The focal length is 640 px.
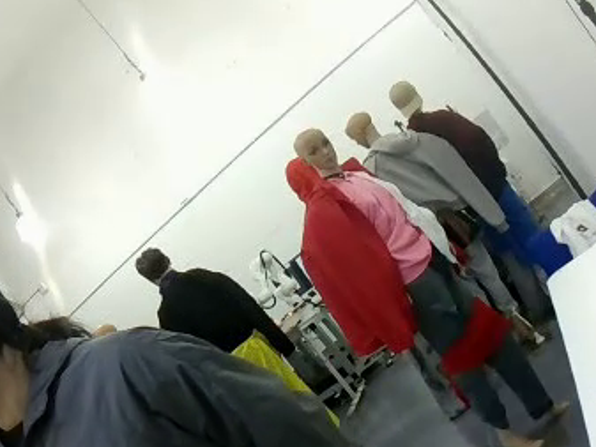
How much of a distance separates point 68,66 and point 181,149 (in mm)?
1324

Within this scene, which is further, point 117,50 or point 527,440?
point 117,50

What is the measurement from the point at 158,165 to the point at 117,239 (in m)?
0.845

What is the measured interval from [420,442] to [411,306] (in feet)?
4.174

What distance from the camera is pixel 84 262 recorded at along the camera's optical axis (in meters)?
5.861

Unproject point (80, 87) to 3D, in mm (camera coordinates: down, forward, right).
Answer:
(-1249, 5386, -1922)

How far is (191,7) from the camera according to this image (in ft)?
16.325

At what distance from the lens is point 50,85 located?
5.441m

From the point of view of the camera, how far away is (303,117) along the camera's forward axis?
5000mm

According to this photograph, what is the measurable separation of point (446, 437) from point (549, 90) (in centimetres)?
202.4

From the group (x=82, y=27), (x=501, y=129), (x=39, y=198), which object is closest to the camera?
(x=501, y=129)

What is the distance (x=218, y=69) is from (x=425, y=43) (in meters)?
1.657

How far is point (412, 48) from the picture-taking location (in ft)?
15.258

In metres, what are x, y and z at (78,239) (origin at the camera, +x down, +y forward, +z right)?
(0.122, 5.816, -2.082)

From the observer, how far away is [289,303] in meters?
4.960

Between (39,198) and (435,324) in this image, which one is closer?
(435,324)

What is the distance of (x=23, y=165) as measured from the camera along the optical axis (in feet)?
18.848

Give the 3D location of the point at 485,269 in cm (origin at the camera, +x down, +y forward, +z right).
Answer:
(22.8, 324.3, 98.6)

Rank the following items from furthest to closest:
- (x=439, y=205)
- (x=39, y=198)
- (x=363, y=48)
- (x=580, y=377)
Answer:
1. (x=39, y=198)
2. (x=363, y=48)
3. (x=439, y=205)
4. (x=580, y=377)

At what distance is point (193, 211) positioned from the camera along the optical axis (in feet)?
17.891

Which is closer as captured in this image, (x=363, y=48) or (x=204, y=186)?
(x=363, y=48)

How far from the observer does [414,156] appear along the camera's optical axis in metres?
3.169

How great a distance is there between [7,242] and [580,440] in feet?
18.530
